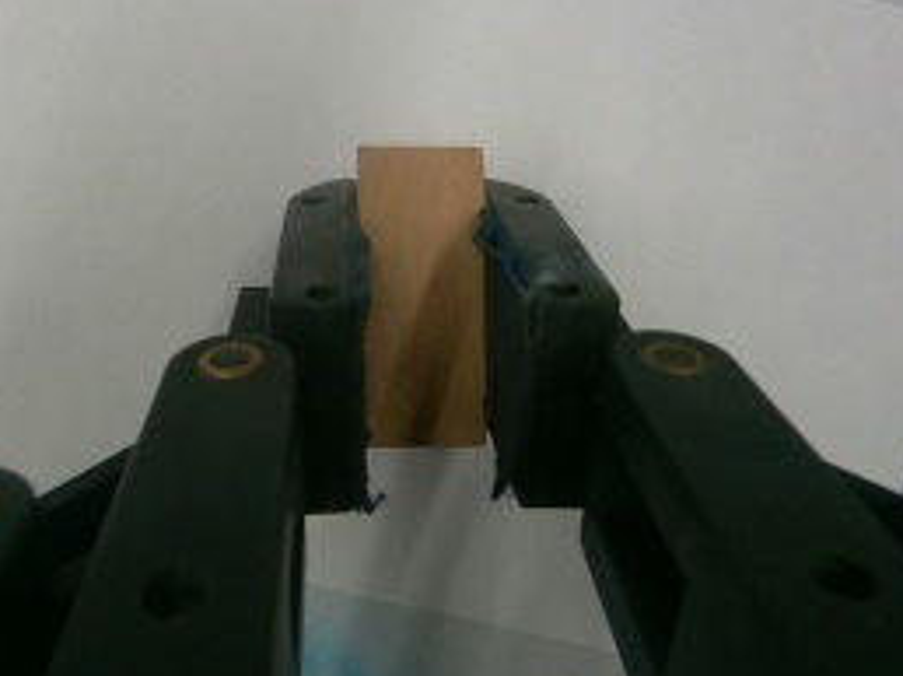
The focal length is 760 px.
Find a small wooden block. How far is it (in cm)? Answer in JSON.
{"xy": [421, 197], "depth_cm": 9.9}
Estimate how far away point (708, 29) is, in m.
0.113
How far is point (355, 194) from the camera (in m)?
0.101
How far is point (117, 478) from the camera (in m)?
0.074
